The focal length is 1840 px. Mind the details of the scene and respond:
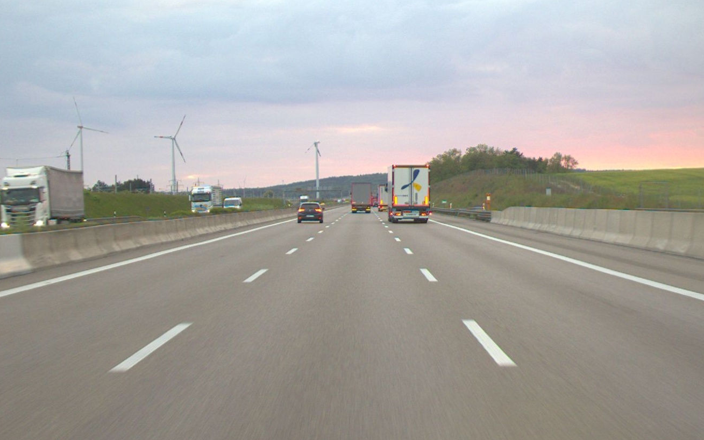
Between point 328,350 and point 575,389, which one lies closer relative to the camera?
point 575,389

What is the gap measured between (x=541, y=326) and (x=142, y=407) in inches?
378

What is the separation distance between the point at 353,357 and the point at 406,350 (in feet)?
3.15

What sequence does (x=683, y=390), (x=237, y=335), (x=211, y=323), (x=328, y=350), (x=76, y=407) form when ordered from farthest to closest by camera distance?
(x=211, y=323) > (x=237, y=335) > (x=328, y=350) > (x=683, y=390) > (x=76, y=407)

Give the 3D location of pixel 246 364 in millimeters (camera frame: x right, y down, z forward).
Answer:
(-1001, 1360, 17481)

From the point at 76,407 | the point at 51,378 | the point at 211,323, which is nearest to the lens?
the point at 76,407

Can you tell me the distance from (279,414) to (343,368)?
142 inches

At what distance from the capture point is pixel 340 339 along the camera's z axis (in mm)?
20250

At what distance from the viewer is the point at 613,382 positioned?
15676 mm

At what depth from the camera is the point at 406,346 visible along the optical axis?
63.4 ft

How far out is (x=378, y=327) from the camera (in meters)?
22.3

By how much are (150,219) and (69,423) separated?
46.4m

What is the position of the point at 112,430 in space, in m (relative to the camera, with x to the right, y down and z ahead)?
(-1.61, 1.40, 12.38)

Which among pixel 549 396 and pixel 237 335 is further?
pixel 237 335

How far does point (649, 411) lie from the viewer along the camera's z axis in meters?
13.5

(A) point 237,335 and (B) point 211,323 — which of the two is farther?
(B) point 211,323

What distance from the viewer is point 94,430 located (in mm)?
12484

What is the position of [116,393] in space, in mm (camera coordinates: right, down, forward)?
(-1897, 1386, 14851)

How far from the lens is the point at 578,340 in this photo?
20430 mm

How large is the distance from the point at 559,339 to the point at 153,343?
4.45 m

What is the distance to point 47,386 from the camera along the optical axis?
1539cm

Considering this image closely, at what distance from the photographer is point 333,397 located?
14520mm

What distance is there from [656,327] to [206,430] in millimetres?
10704
